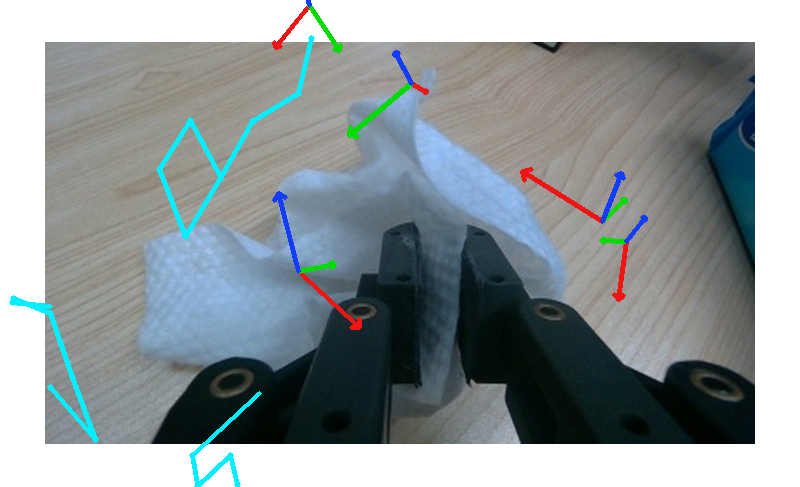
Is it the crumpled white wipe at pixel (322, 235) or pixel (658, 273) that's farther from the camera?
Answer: pixel (658, 273)
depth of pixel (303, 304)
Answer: 10.3 centimetres
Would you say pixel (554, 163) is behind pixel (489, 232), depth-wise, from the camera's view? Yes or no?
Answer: yes
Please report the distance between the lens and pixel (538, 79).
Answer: 20.6 centimetres
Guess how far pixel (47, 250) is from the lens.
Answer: 12.1 centimetres
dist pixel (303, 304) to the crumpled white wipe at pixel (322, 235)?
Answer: 2.2 centimetres
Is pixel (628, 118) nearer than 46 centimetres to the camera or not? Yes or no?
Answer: yes
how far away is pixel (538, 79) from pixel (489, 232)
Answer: 14.8 centimetres
